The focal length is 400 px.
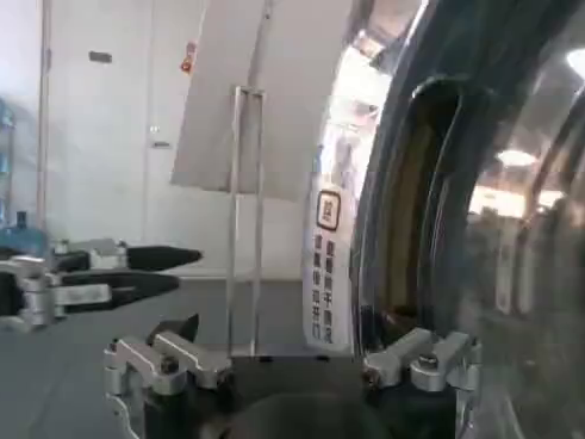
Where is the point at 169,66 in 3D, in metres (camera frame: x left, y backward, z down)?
(0.876, -2.770, -1.086)

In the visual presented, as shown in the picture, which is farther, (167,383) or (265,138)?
(265,138)

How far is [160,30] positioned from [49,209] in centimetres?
144.2

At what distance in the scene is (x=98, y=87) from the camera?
101.78 inches

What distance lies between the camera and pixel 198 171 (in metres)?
1.451

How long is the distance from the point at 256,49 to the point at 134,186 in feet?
5.266

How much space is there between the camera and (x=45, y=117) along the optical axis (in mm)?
2455

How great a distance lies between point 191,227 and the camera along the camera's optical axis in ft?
9.301

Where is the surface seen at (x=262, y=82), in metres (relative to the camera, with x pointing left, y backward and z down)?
(0.116, -1.499, -0.515)

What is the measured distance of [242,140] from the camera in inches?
59.14

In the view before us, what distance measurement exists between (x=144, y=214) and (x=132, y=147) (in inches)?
18.42

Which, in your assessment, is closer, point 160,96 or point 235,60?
point 235,60

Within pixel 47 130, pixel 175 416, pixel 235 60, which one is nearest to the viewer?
pixel 175 416

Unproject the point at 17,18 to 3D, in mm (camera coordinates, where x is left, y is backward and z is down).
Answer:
(1717, -2360, -1250)

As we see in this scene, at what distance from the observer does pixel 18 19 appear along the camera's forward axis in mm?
2363

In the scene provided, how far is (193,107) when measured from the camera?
1.407 metres

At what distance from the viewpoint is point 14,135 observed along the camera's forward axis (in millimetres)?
2386

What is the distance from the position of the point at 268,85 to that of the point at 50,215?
1.839 meters

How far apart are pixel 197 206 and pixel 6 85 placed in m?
1.412

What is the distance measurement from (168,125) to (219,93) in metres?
1.482

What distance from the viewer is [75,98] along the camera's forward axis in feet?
8.294

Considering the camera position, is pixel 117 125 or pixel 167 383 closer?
pixel 167 383

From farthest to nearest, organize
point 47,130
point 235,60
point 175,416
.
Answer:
1. point 47,130
2. point 235,60
3. point 175,416
